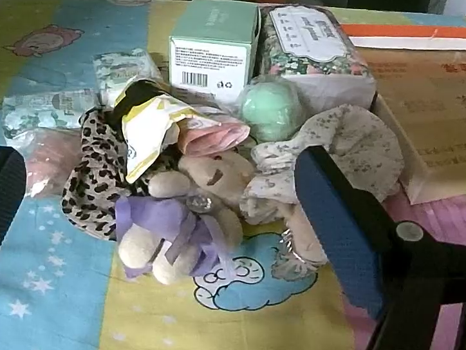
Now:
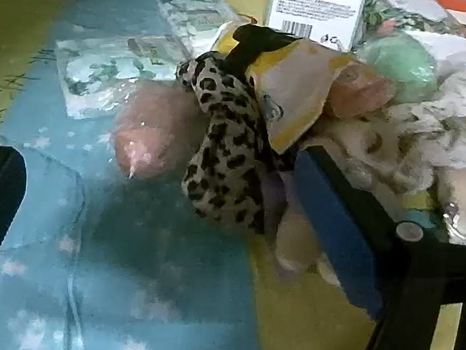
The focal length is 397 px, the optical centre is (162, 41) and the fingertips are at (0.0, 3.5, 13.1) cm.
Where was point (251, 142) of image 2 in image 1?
[113, 174]
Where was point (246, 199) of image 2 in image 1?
[107, 215]
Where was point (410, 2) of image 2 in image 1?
[306, 44]
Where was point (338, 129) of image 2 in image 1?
[188, 165]
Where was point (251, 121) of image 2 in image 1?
[110, 159]
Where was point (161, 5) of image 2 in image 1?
[94, 61]
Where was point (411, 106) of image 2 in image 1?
[268, 144]
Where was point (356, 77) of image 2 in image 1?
[205, 124]
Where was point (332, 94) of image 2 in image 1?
[180, 138]
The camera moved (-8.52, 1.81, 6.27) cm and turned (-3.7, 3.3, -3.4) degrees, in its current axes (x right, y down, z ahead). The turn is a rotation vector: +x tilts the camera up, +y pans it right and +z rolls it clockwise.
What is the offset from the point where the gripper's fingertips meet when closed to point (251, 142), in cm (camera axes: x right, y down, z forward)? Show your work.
Match in image 1: (113, 174)
Lens distortion: small
Without the rotation = (113, 174) rotated by (3.7, -3.3, 3.4) degrees = (84, 143)
Disparity in x = 84 - 251 = -167 px
Pixels from centre = 84 - 162 = -78 px
Depth = (focal length * move right - pixels from centre * move ahead) / disparity = (397 * (-8.52) - (-78) * 6.27) / (-167) = (-3382.44 - (-489.06)) / (-167) = -2893.38 / (-167) = 17.3 cm
Right of the camera ~ 4.1 cm
Down from the camera ~ 4.6 cm
From the fingertips = (right, down, depth) - fingertips = (4.1, 4.6, 17.3) - (0.0, 3.5, 13.1) = (4.1, 1.1, 4.2) cm
Between the fingers? no
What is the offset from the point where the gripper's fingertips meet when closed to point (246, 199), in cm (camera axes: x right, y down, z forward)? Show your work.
Match in image 1: (107, 215)
Lens distortion: too large to triangulate
Depth by eye ~ 15.3 cm
Right of the camera ~ 3.5 cm
Down from the camera ~ 6.6 cm
From the fingertips = (right, down, depth) - fingertips = (3.5, 6.6, 15.3) - (0.0, 3.5, 13.1) = (3.5, 3.1, 2.2) cm
Between the fingers? no
